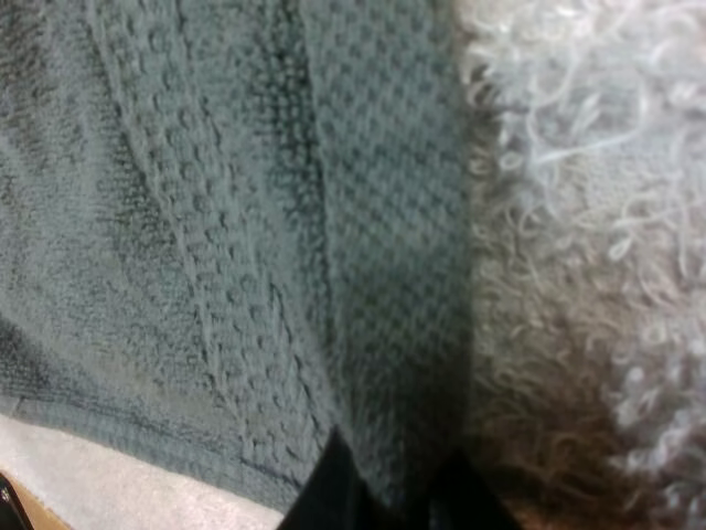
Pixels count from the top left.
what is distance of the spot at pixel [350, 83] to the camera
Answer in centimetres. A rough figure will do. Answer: ~11 centimeters
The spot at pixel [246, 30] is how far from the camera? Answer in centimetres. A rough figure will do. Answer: ~12 centimeters
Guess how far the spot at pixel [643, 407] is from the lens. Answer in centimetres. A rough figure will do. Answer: ~11 centimeters
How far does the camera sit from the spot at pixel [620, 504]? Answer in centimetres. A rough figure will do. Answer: ~12 centimeters
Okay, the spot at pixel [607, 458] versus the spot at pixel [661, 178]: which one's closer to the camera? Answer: The spot at pixel [661, 178]
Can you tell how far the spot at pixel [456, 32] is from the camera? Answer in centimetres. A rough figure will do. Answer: ~10 centimeters
